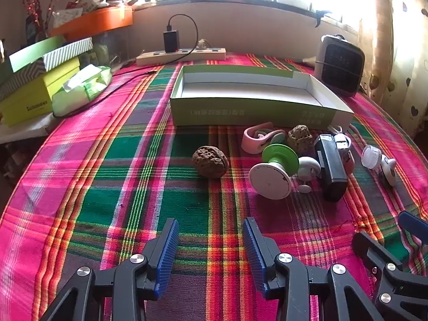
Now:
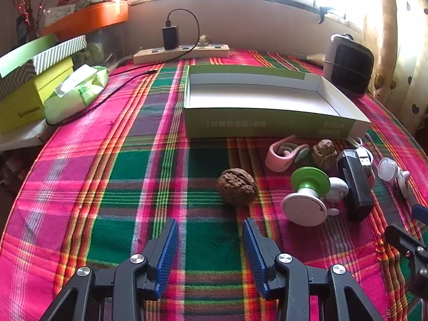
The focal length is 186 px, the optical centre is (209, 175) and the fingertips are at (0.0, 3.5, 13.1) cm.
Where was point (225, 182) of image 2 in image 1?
[197, 155]
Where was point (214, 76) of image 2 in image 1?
[207, 75]
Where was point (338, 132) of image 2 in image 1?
[319, 121]
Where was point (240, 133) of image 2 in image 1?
[222, 122]
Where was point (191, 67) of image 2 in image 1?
[185, 66]
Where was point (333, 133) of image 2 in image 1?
[314, 123]
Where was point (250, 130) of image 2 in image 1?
[230, 118]
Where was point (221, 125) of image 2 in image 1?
[203, 114]
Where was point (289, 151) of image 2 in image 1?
[263, 134]
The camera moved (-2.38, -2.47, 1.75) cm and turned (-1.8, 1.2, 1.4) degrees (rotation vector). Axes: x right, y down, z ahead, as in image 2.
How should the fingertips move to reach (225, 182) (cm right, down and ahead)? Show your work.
Match in image 1: (197, 155)
Lens distortion: small
With the camera's turn undone = (197, 155) rotated by (1.8, -1.2, -1.4) degrees = (192, 149)
Parallax in x = 192 - 225 = -33 px
Pixels from centre = 192 - 209 = -17 px
Depth = (focal length · move right - pixels from centre · move ahead) / parallax = (186 · (-2.38) - (-17) · 1.75) / (-33) = (-442.68 - (-29.75)) / (-33) = -412.93 / (-33) = 12.5 cm
Right of the camera = (x - centre x) · depth / focal length = (225 - 209) · 12.5 / 186 = 1.1 cm
Down from the camera = (y - centre y) · depth / focal length = (182 - 175) · 12.5 / 186 = 0.5 cm
Offset = (right, down, depth) - fingertips = (1.1, 0.5, 12.5) - (0.0, 3.5, 13.1) = (1.1, -3.0, -0.6) cm
Between the fingers? no
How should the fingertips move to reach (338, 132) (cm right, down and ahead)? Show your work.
Match in image 1: (319, 121)
Lens distortion: too large to triangulate
Estimated depth ≈ 18.2 cm
Right of the camera ≈ 15.7 cm
Down from the camera ≈ -5.3 cm
Offset = (right, down, depth) - fingertips = (15.7, -5.3, 18.2) - (0.0, 3.5, 13.1) = (15.7, -8.8, 5.1) cm
Between the fingers? no
